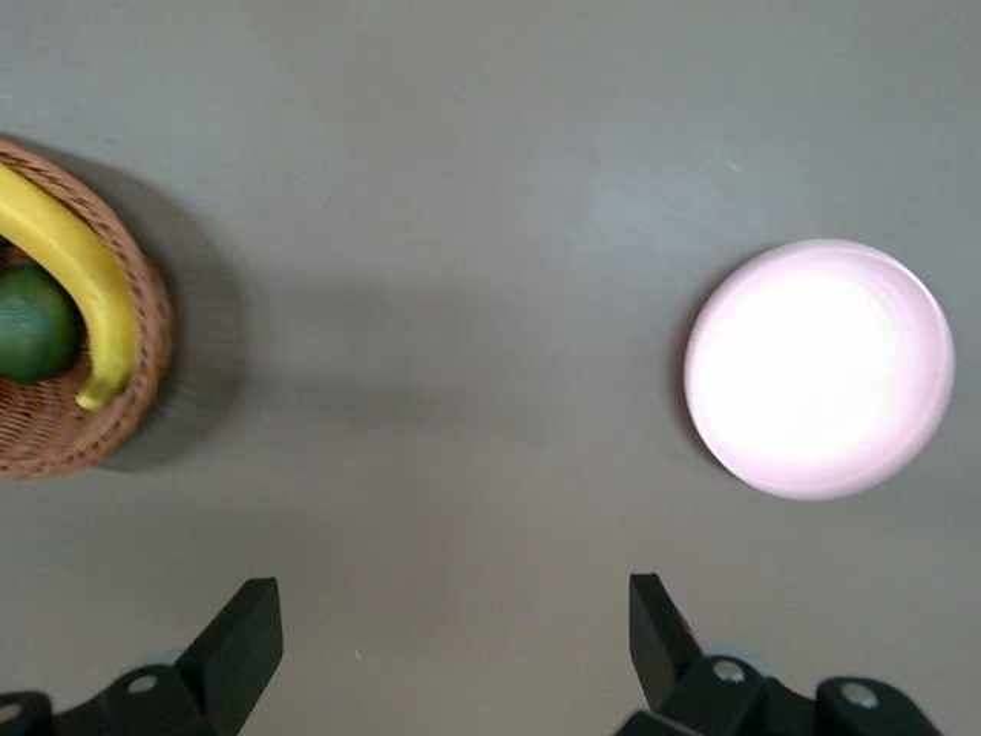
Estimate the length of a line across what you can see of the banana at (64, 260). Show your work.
True span ~ 15.1 cm
Opposite edges: (29, 182), (122, 385)
Span in the image = sqrt((122 - 29)**2 + (385 - 182)**2) = 223 px
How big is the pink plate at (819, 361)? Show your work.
True span ~ 19.7 cm
Opposite edges: (717, 458), (919, 281)
Span in the image = sqrt((919 - 717)**2 + (458 - 281)**2) = 269 px
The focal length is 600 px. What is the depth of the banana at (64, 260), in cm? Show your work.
Depth = focal length * true span / span in the image = 600 * 15.1 / 223 = 40.6 cm
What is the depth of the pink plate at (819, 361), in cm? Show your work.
Depth = focal length * true span / span in the image = 600 * 19.7 / 269 = 43.9 cm
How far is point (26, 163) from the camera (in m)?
0.405
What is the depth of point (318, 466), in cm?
50.2
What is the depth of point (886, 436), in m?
0.465
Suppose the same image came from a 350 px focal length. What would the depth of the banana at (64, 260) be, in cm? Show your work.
Depth = focal length * true span / span in the image = 350 * 15.1 / 223 = 23.7 cm
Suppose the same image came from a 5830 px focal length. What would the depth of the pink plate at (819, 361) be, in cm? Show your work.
Depth = focal length * true span / span in the image = 5830 * 19.7 / 269 = 427.0 cm
